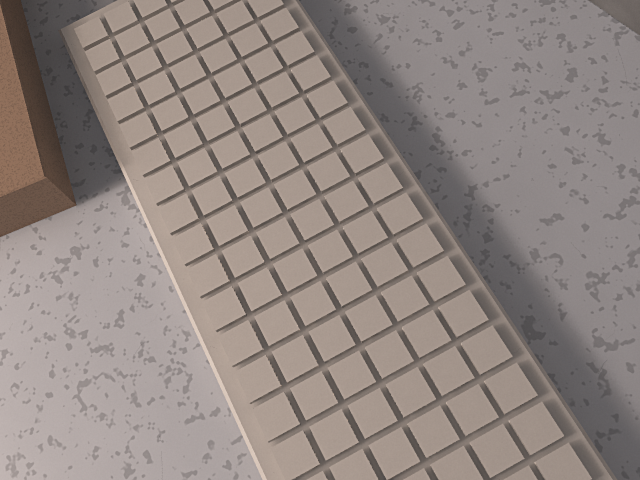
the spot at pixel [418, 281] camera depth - 34 centimetres
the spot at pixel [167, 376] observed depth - 35 centimetres
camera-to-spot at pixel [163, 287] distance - 37 centimetres
